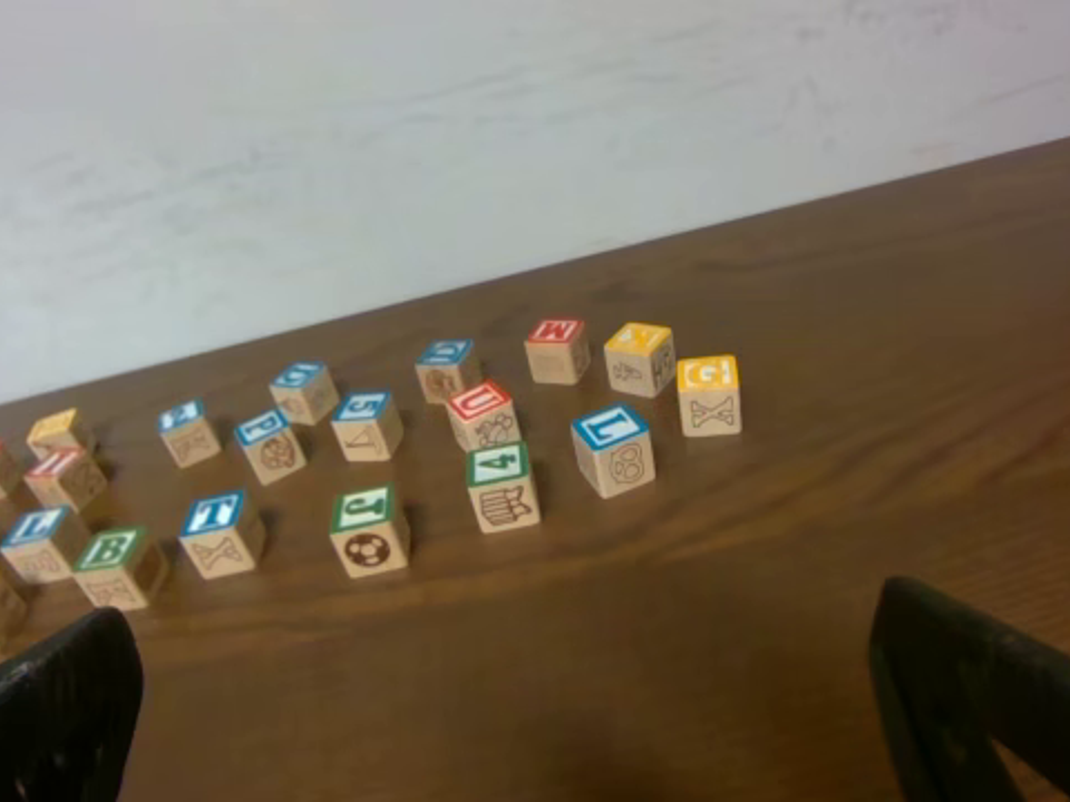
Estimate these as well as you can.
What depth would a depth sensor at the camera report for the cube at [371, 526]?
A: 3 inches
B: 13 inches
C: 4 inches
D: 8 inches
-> B
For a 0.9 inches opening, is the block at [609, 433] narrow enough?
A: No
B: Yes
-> A
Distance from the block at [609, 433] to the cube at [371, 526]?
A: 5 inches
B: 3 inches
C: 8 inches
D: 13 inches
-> A
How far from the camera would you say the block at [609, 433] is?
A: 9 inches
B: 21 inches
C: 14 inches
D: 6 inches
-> C
